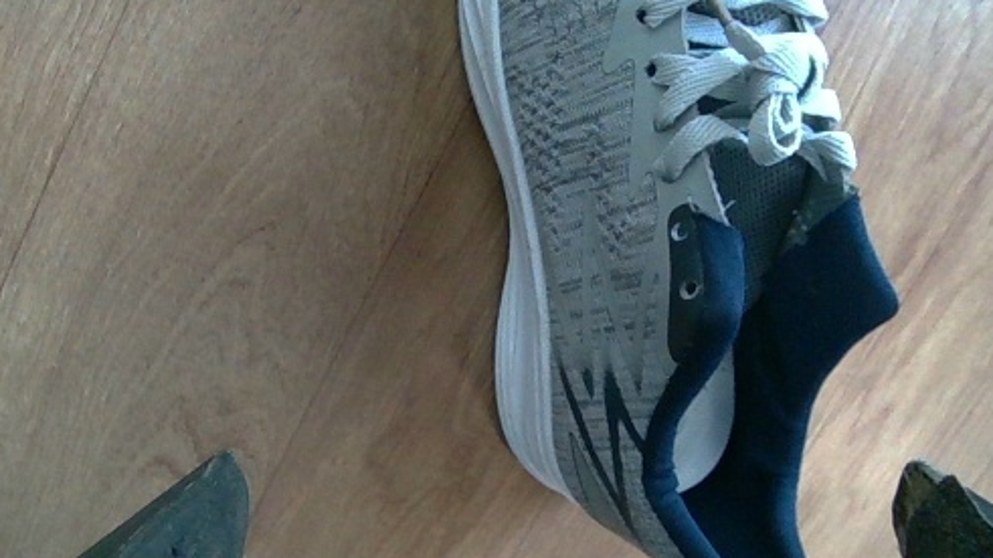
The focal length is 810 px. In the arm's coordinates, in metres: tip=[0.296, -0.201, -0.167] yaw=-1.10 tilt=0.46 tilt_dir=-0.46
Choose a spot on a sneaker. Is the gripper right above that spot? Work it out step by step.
Sneaker: at (692, 265)
Going straight down, the gripper lands at: (305, 238)
Gap right in the image ≈ 0.071 m
Gap up in the image ≈ 0.010 m, ignoring height (the point only appears below the landing spot because of the viewpoint)
Image right, in the arm's axes = (cos(yaw), sin(yaw)) = (cos(-1.10), sin(-1.10)) = (0.454, -0.891)
Image up, in the arm's axes = (-sin(yaw), cos(yaw)) = (0.891, 0.454)
Move = gap right * image right + gap up * image up = 0.071 * (0.454, -0.891) + 0.010 * (0.891, 0.454) = (0.041, -0.059) m
Goal = tip + move = (0.296, -0.201) + (0.041, -0.059) = (0.337, -0.260) m
Length of the move = sqrt(0.041^2 + (-0.059)^2) = 0.072 m
Lined up (within 0.02 m)? 0.072 >= 0.02, so no
